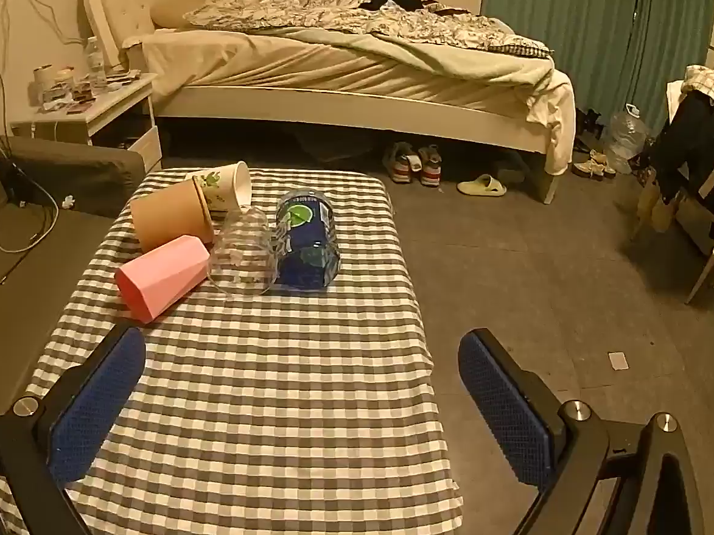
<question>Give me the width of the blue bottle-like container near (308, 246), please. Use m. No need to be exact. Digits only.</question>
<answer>0.06</answer>
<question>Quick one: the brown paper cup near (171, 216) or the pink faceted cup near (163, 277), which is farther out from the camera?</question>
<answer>brown paper cup</answer>
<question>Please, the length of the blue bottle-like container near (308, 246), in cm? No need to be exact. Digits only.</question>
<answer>12</answer>
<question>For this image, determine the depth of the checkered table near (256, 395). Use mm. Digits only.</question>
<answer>308</answer>
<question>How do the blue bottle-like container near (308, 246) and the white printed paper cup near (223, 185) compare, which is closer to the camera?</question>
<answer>blue bottle-like container</answer>
